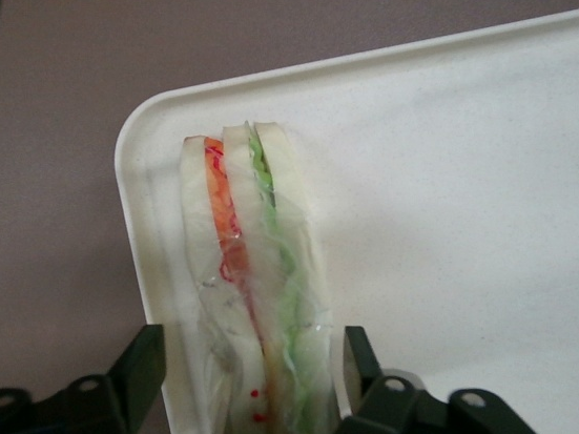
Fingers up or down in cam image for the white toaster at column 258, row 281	Not found
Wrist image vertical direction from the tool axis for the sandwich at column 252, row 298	up
